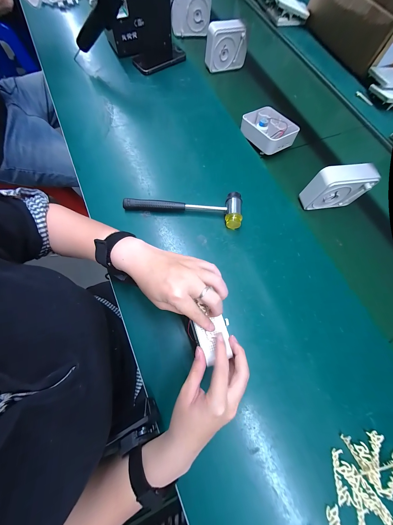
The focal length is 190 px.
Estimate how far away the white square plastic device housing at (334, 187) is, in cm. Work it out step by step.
Opposite edges: (302, 190), (379, 181)
True size ≈ 17.6 cm
Size in the image = √((379 - 302)² + (190 - 181)²) = 78 px
Depth = focal length × true size / size in the image = 190 × 17.6 / 78 = 42.9 cm
